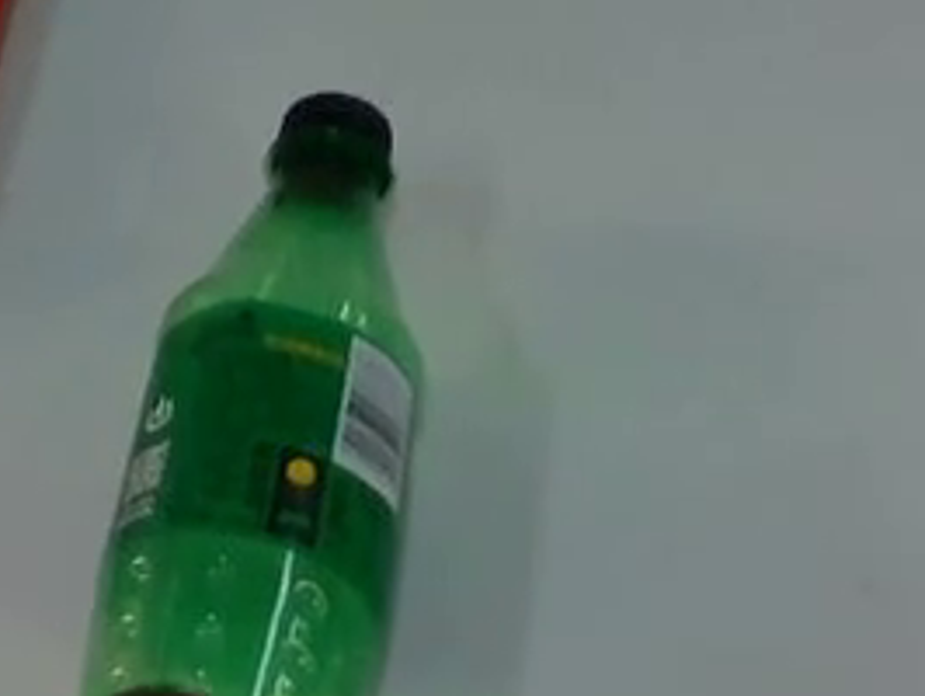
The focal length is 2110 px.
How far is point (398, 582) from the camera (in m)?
0.480
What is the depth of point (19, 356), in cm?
53.0
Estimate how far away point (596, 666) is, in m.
0.463
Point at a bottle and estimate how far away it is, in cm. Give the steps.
Position in the image: (266, 478)
Edge pixels: (112, 536), (394, 575)
Apparent size = sqrt((394 - 112)^2 + (575 - 536)^2) = 285 px
Real size ≈ 5.9 cm
Distance from the camera = focal length * real size / apparent size = 2110 * 5.9 / 285 = 43.7 cm
